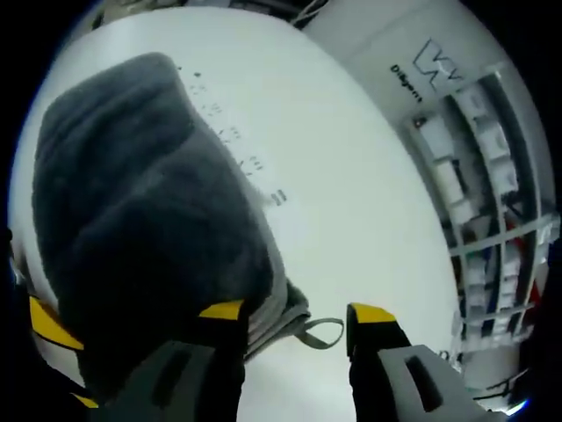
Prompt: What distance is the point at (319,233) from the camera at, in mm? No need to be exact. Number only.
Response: 196

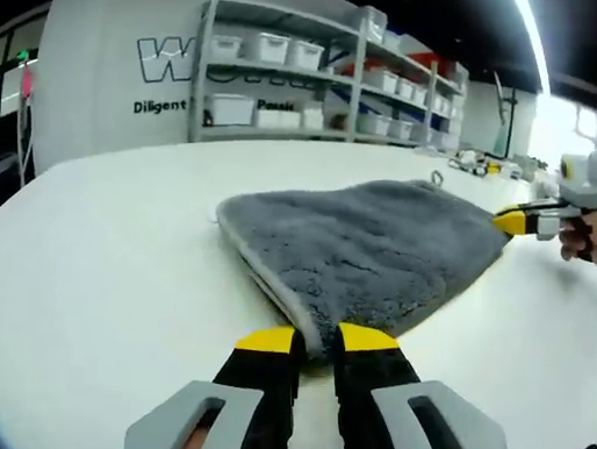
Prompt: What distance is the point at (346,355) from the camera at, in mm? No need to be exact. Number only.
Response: 79

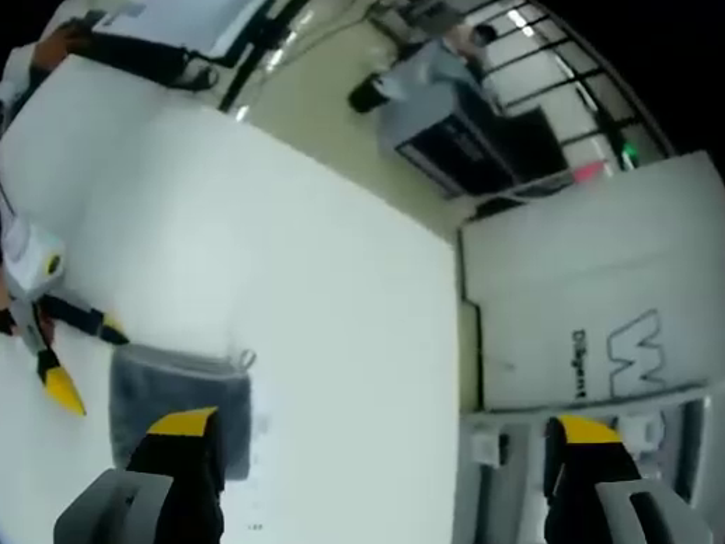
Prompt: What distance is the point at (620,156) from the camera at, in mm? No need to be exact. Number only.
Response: 2131

